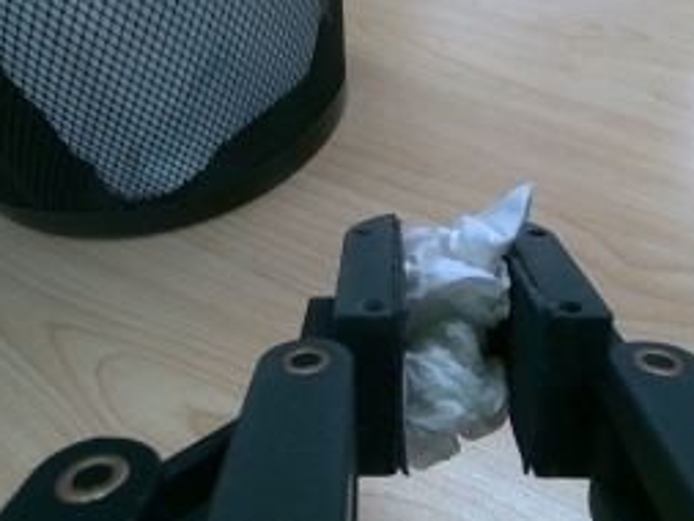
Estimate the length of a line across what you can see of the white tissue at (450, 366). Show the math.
True size ≈ 4.0 cm
Edges: (440, 459), (467, 217)
Size in pixels = √((467 - 440)² + (459 - 217)²) = 244 px
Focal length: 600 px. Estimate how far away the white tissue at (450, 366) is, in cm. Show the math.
Depth = focal length · true size / size in pixels = 600 · 4.0 / 244 = 9.8 cm
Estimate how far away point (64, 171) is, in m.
0.227
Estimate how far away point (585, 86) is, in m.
0.294
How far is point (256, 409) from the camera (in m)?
0.063
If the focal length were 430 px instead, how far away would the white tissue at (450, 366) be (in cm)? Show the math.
Depth = focal length · true size / size in pixels = 430 · 4.0 / 244 = 7.0 cm
